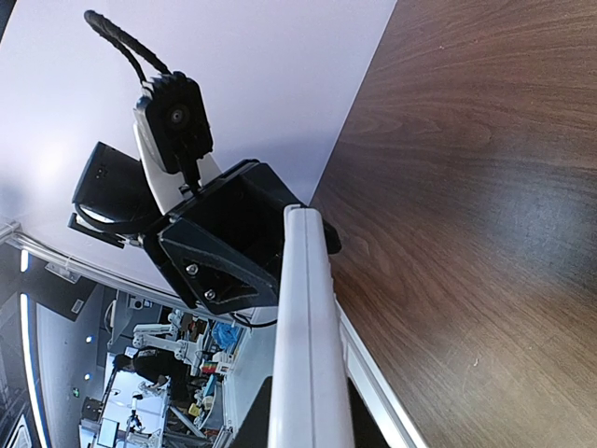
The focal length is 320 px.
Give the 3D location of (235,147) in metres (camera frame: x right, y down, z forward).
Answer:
(-0.151, -0.166, 0.685)

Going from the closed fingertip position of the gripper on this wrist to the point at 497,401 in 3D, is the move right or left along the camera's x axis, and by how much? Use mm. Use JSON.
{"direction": "right", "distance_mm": 140}

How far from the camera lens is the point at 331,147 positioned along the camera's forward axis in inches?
28.64

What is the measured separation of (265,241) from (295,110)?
53.5cm

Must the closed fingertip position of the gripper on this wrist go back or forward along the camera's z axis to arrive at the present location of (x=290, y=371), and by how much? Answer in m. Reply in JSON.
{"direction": "back", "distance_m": 0.028}

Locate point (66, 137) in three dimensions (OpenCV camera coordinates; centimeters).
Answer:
(-56.3, -20.1, 59.0)

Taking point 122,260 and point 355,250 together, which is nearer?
point 355,250

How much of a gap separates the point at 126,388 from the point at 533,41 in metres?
4.493

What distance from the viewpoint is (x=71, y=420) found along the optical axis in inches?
129.47

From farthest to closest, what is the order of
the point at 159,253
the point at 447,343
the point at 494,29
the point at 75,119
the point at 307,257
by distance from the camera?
the point at 75,119 → the point at 494,29 → the point at 447,343 → the point at 159,253 → the point at 307,257

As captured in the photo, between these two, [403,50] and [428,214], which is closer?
[428,214]

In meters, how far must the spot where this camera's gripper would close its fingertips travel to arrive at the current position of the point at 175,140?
0.142

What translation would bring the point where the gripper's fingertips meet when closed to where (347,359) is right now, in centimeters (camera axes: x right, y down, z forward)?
(5.5, 12.0, 28.2)

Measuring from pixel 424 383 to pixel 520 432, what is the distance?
0.359ft

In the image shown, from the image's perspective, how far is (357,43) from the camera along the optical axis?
2.199 ft

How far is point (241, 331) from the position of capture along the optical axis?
2.951 feet

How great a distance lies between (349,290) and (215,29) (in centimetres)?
61.0

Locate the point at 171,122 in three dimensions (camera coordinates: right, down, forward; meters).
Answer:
(-0.071, -0.054, 0.155)

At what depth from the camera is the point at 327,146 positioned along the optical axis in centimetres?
72.2

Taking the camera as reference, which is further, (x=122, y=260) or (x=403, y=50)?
(x=122, y=260)

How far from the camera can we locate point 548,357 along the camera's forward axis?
0.504 ft

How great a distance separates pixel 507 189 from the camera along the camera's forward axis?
0.235m

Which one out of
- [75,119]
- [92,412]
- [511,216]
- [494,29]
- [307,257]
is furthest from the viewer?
[92,412]

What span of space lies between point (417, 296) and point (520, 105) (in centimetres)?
21.7

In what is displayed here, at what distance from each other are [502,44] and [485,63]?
0.032 m

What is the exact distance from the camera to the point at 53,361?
3478 millimetres

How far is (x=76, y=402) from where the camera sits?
136.17 inches
